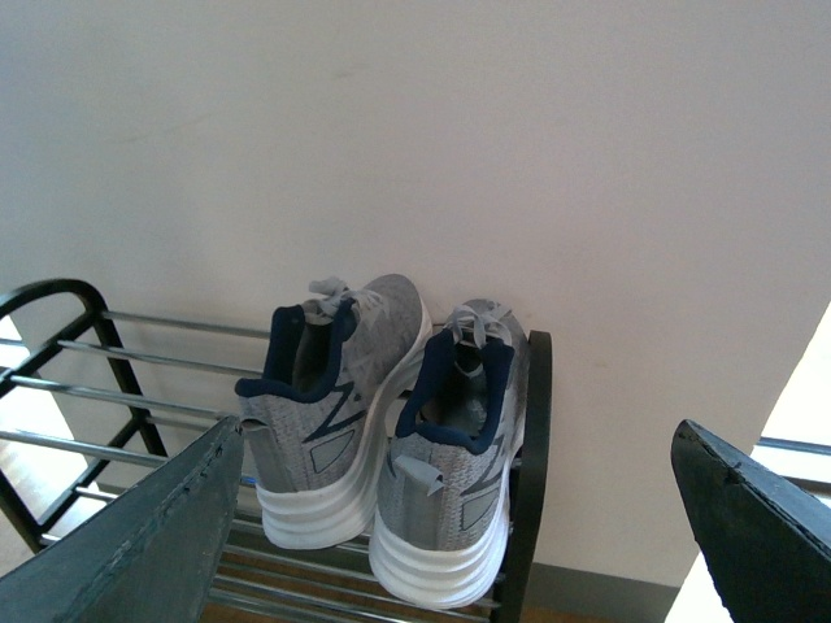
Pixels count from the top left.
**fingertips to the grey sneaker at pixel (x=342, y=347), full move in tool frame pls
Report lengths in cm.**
5.3 left, 10.2 down, 18.5 forward

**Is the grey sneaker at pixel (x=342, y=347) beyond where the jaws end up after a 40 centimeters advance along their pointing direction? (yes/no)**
No

